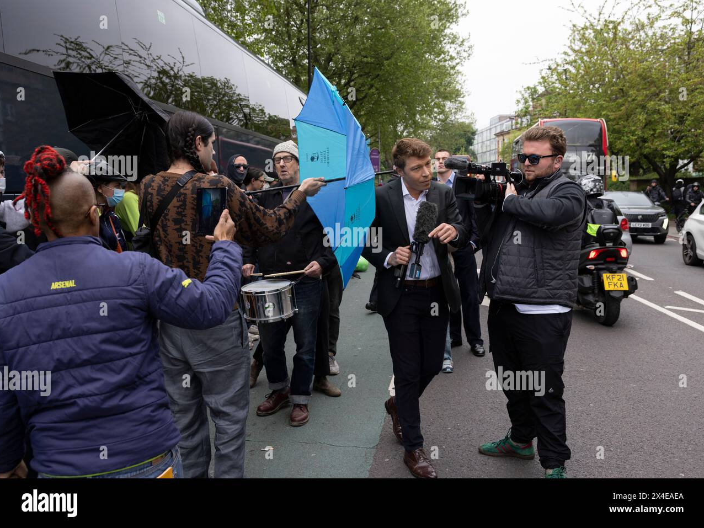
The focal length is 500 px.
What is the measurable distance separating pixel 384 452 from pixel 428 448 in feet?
1.04

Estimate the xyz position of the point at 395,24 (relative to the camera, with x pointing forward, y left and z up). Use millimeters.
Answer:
(22778, -2004, 10936)

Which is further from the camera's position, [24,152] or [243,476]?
[24,152]

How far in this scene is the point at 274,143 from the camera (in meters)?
10.5

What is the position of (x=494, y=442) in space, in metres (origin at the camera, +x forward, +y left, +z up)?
(3.59, -1.03, -1.28)

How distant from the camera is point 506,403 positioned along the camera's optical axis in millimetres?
4233

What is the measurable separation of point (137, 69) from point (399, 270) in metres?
4.14

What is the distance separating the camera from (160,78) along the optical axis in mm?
5967

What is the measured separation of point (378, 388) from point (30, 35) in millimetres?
4198

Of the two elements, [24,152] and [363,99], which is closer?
[24,152]

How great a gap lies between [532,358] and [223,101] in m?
6.55

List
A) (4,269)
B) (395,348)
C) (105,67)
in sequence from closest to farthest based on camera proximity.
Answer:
(4,269) < (395,348) < (105,67)

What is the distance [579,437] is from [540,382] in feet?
3.26

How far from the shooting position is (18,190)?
3.82 m

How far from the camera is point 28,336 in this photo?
58.8 inches

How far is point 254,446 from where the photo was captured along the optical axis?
370 centimetres

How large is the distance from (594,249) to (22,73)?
669 centimetres

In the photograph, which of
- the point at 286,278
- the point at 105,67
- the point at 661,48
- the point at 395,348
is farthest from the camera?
the point at 661,48

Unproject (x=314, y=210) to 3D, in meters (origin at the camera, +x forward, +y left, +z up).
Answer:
(2.85, 0.21, 0.31)

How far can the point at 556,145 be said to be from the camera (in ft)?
10.0

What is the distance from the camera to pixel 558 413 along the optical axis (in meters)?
2.99

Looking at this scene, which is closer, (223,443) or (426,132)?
(223,443)

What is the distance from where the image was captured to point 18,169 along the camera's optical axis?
3856 millimetres
